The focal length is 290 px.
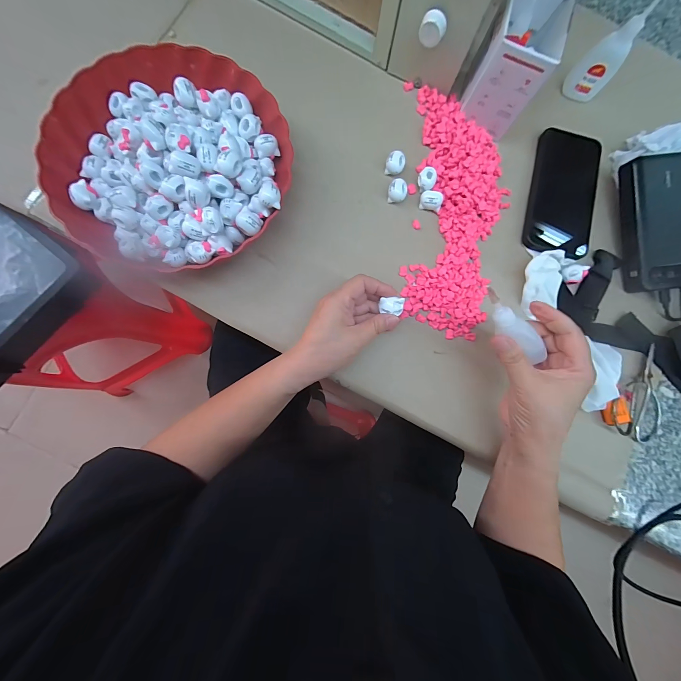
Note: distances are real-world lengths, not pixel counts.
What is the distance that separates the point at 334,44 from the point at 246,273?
12.57 inches

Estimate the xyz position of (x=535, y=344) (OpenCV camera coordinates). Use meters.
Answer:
(0.178, 0.003, 0.264)

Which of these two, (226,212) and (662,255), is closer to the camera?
(226,212)

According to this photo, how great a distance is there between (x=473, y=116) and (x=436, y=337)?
276 mm

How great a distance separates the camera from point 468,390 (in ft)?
1.101

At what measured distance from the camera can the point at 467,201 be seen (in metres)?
0.349

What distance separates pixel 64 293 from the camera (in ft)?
1.743

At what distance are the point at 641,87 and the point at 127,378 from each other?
1.403 meters

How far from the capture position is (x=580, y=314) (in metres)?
0.340

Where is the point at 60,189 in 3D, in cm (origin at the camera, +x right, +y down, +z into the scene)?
(-28.5, -15.4, 29.5)

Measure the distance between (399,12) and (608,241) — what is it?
369 millimetres

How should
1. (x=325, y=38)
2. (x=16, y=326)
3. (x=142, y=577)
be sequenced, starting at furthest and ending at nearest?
(x=16, y=326)
(x=325, y=38)
(x=142, y=577)

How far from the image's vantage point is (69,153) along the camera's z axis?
1.009ft

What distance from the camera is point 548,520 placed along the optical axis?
276mm

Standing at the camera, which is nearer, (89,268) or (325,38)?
(325,38)

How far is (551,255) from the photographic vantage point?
1.120ft

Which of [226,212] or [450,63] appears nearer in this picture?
[226,212]

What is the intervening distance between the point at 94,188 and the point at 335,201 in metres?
0.265

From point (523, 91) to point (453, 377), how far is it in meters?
0.319

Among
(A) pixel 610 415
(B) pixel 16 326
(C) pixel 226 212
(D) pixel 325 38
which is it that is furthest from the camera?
(B) pixel 16 326

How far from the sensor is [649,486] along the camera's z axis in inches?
13.48

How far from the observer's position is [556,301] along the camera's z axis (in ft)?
1.100

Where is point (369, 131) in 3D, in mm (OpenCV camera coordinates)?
(37, -266, 368)
